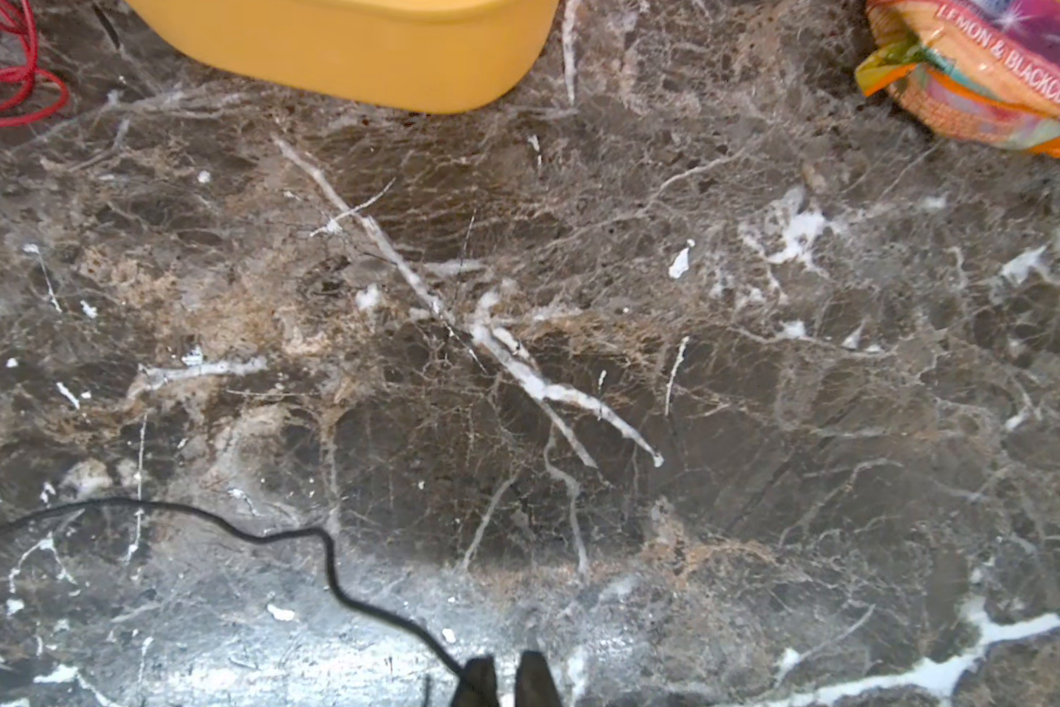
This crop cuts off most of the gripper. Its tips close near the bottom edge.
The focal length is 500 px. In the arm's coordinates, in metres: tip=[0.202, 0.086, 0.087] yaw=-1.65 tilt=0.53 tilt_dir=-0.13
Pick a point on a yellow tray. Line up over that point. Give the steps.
Yellow tray: pixel (395, 30)
Going straight down, the gripper lands at: (494, 565)
Offset right in the picture ≈ -0.025 m
Offset up in the picture ≈ 0.137 m
Picture right, in the arm's axes = (cos(yaw), sin(yaw)) = (cos(-1.65), sin(-1.65)) = (-0.079, -0.997)
Picture up, in the arm's axes = (-sin(yaw), cos(yaw)) = (0.997, -0.079)
Move = offset right * picture right + offset up * picture up = -0.025 * (-0.079, -0.997) + 0.137 * (0.997, -0.079) = (0.139, 0.014) m
Target = tip + move = (0.202, 0.086) + (0.139, 0.014) = (0.341, 0.100) m
Length of the move = sqrt(0.139^2 + 0.014^2) = 0.140 m
Lined up already (within 0.02 m)? 0.140 >= 0.02, so no
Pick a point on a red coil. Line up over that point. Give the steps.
Red coil: pixel (9, 18)
Going straight down, the gripper lands at: (494, 565)
Offset right in the picture ≈ -0.162 m
Offset up in the picture ≈ 0.173 m
Picture right, in the arm's axes = (cos(yaw), sin(yaw)) = (cos(-1.65), sin(-1.65)) = (-0.079, -0.997)
Picture up, in the arm's axes = (-sin(yaw), cos(yaw)) = (0.997, -0.079)
Move = offset right * picture right + offset up * picture up = -0.162 * (-0.079, -0.997) + 0.173 * (0.997, -0.079) = (0.185, 0.148) m
Target = tip + move = (0.202, 0.086) + (0.185, 0.148) = (0.387, 0.234) m
Length of the move = sqrt(0.185^2 + 0.148^2) = 0.237 m
Lined up already (within 0.02 m)? 0.237 >= 0.02, so no
